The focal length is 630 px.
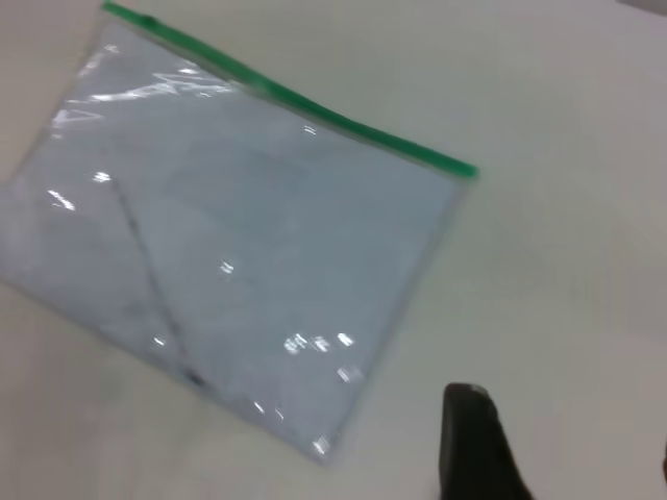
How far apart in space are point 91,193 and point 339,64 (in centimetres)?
21.5

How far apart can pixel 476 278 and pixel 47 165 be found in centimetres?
33.0

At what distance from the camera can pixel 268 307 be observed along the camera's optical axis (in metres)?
0.43

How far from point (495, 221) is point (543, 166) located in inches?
2.25

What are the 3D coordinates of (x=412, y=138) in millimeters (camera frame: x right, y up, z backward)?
(63, 88, -476)

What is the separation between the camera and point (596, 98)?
0.48 metres

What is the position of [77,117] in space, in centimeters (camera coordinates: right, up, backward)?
(-19.6, 10.8, -50.0)

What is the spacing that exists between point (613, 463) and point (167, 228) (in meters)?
0.33

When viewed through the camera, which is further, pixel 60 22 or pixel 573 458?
pixel 60 22

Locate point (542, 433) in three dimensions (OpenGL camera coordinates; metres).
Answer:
(0.131, -0.110, -0.392)

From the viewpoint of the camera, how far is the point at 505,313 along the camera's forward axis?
0.42 m

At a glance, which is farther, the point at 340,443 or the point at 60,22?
the point at 60,22

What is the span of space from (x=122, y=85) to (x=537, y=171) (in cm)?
32.6

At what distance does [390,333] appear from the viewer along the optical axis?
42.1cm

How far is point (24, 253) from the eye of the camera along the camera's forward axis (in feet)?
1.51

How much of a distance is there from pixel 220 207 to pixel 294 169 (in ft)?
0.20

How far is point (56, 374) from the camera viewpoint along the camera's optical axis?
426 millimetres

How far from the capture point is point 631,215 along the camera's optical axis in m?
0.44

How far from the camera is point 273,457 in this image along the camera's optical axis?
399 mm

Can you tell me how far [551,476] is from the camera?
0.38 m
